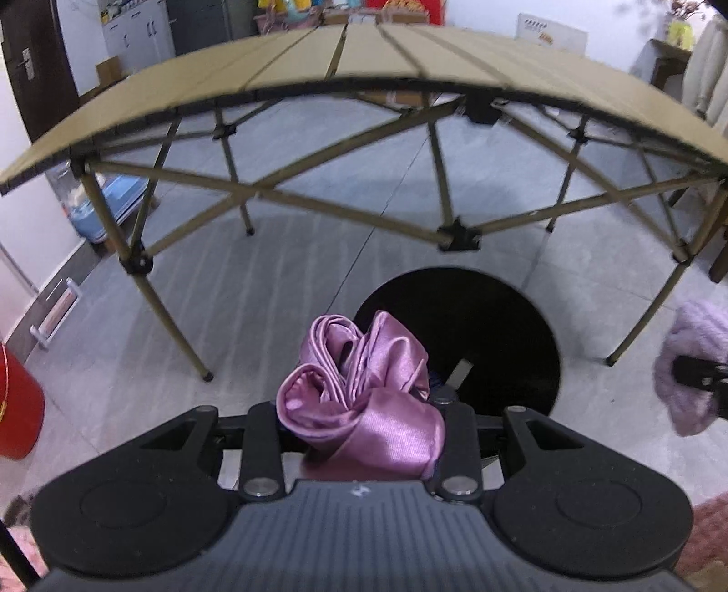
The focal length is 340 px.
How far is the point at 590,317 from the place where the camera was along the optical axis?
65.3 cm

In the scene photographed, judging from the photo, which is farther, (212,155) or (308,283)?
(212,155)

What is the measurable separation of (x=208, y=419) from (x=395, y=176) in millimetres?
1032

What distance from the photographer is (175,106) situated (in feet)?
0.588

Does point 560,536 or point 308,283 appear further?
point 308,283

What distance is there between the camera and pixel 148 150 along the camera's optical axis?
1395 millimetres

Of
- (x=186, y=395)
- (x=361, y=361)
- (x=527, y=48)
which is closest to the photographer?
(x=361, y=361)

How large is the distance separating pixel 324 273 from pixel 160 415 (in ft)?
1.517

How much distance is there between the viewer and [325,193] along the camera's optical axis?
0.962 meters

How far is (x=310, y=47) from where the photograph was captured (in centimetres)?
29.2

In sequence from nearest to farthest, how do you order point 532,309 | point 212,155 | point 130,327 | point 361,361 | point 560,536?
1. point 560,536
2. point 361,361
3. point 532,309
4. point 130,327
5. point 212,155

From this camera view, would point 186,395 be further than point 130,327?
No

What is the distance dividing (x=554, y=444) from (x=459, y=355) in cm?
42.2

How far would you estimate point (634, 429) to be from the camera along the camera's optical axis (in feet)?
1.574

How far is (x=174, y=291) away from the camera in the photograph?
29.13 inches

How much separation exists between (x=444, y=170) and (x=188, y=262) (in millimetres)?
698

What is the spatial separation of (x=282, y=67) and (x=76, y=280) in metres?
0.979

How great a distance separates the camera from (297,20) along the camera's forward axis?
147.2 centimetres

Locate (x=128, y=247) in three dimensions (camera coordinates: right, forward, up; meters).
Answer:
(-0.292, 0.347, 0.070)

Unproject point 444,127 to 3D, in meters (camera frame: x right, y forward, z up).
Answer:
(0.349, 1.291, 0.759)

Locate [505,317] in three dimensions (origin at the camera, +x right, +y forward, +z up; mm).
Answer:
(169, 380, -15)

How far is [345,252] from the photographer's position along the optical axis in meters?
0.797

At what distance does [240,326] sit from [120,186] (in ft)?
2.459
